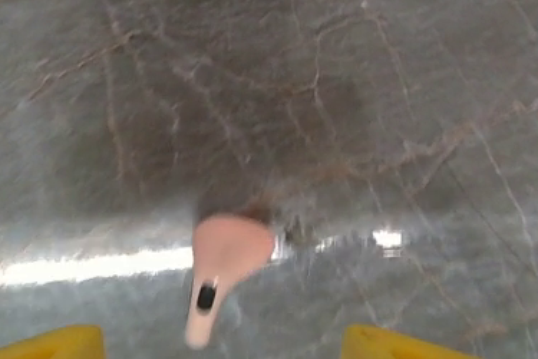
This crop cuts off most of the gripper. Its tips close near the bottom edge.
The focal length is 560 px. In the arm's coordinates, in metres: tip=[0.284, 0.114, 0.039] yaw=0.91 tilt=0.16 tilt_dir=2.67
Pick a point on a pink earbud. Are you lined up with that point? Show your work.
Pink earbud: pixel (223, 266)
Where the gripper would land: (225, 295)
Offset right in the image ~ 0.000 m
Offset up in the image ~ 0.004 m
Image right, in the arm's axes = (cos(yaw), sin(yaw)) = (cos(0.91), sin(0.91)) = (0.614, 0.790)
Image up, in the arm's axes = (-sin(yaw), cos(yaw)) = (-0.790, 0.614)
Move = offset right * image right + offset up * image up = 0.000 * (0.614, 0.790) + 0.004 * (-0.790, 0.614) = (-0.003, 0.002) m
Target = tip + move = (0.284, 0.114) + (-0.003, 0.002) = (0.281, 0.116) m
Length of the move = sqrt((-0.003)**2 + 0.002**2) = 0.004 m
Lined up (within 0.02 m)? 0.004 < 0.02, so yes
